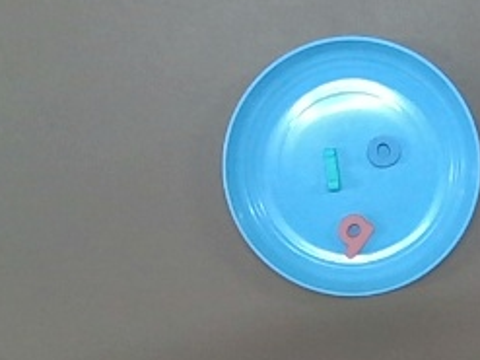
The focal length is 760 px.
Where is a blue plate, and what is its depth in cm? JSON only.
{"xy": [354, 148], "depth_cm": 58.9}
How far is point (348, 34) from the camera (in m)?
0.585
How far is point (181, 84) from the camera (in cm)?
58.8
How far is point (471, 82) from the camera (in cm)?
58.9
